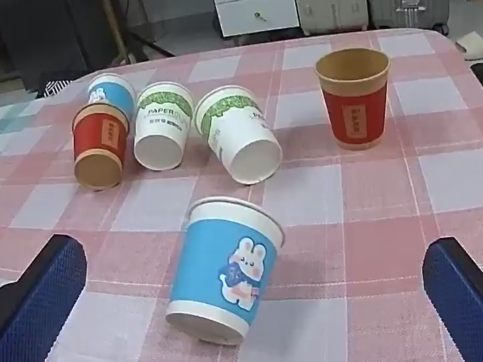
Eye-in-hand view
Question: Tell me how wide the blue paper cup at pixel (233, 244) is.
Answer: 5.9cm

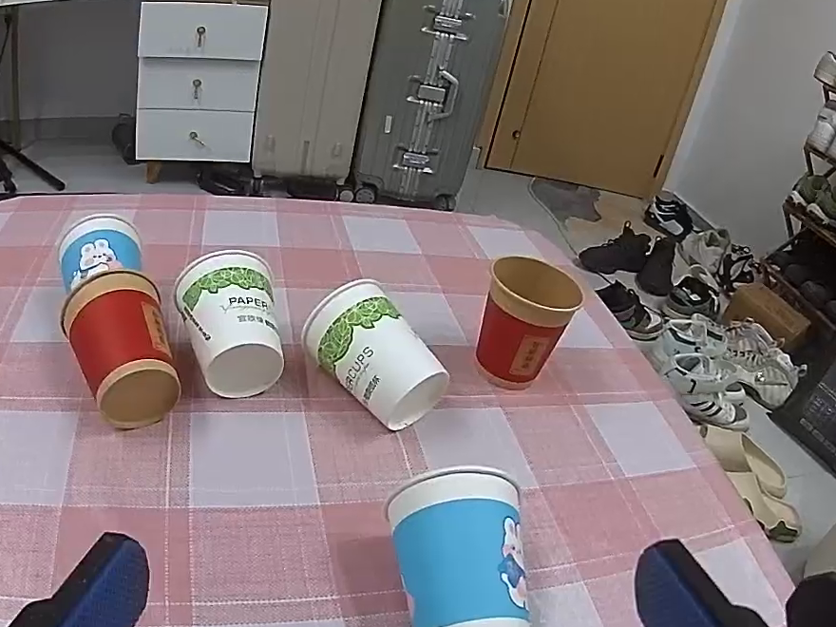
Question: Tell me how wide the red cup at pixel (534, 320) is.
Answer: 6.0cm

